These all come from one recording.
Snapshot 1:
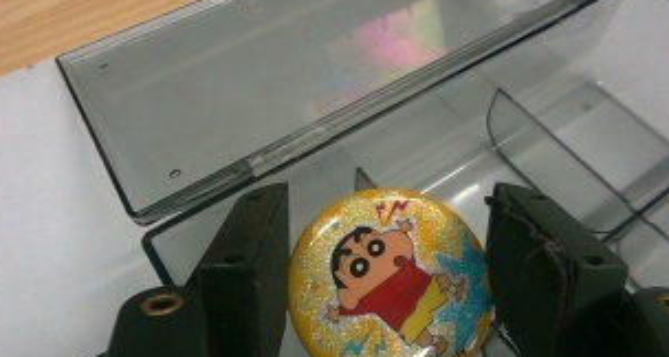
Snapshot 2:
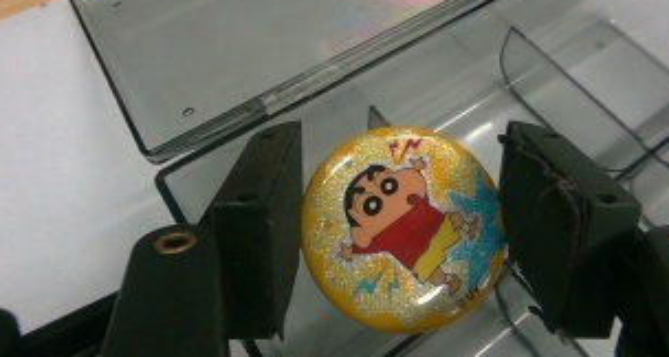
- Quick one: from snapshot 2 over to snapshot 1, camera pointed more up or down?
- up
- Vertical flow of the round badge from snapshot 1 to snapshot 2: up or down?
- up
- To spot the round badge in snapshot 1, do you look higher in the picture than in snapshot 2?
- no
